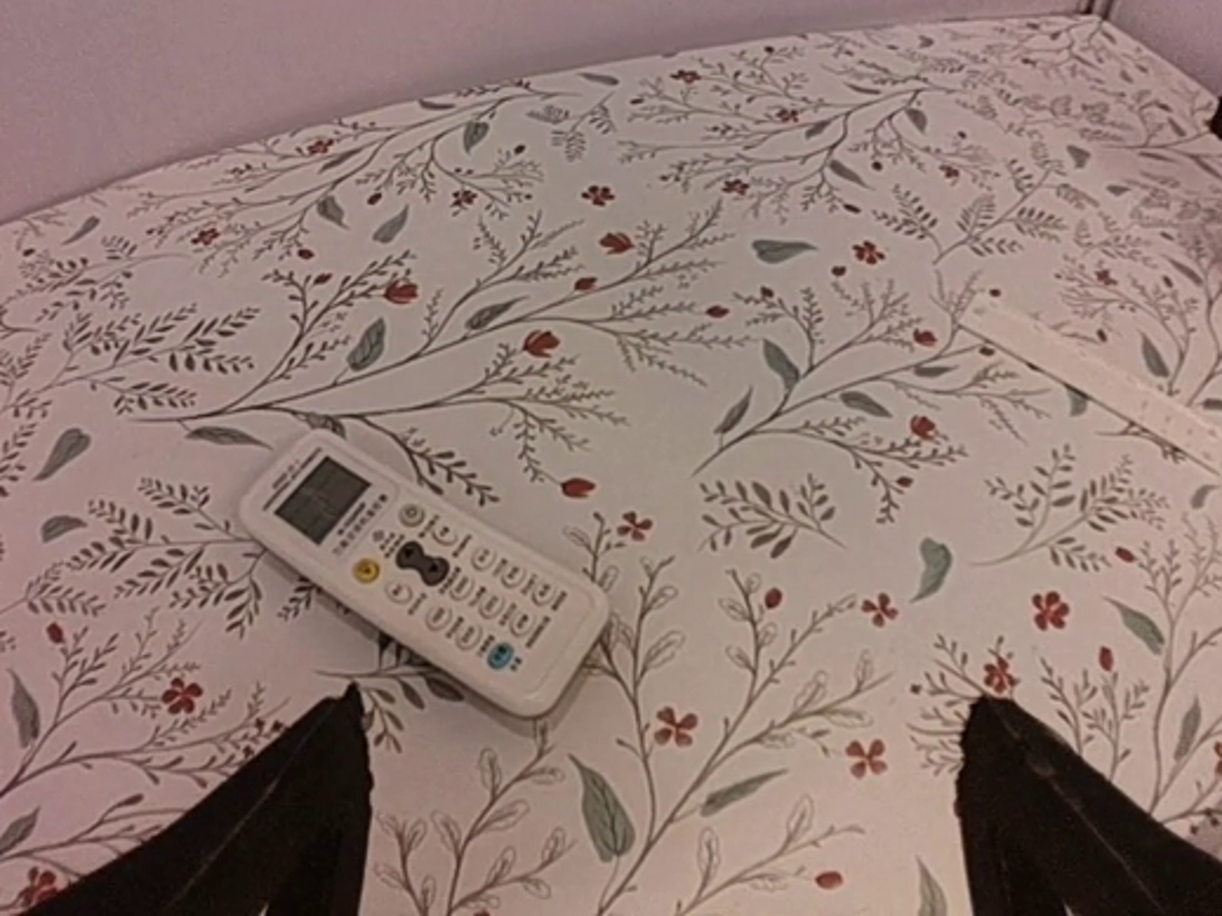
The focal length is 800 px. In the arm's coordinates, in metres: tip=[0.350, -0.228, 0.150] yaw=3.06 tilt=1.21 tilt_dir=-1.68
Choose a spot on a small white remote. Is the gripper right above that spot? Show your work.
Small white remote: at (483, 608)
Where the gripper would land: (627, 865)
Offset right in the picture ≈ -0.047 m
Offset up in the picture ≈ 0.073 m
Picture right, in the arm's axes = (cos(yaw), sin(yaw)) = (cos(3.06), sin(3.06)) = (-0.997, 0.082)
Picture up, in the arm's axes = (-sin(yaw), cos(yaw)) = (-0.082, -0.997)
Move = offset right * picture right + offset up * picture up = -0.047 * (-0.997, 0.082) + 0.073 * (-0.082, -0.997) = (0.041, -0.077) m
Goal = tip + move = (0.350, -0.228) + (0.041, -0.077) = (0.391, -0.305) m
Length of the move = sqrt(0.041^2 + (-0.077)^2) = 0.087 m
Lined up (within 0.02 m)? 0.087 >= 0.02, so no
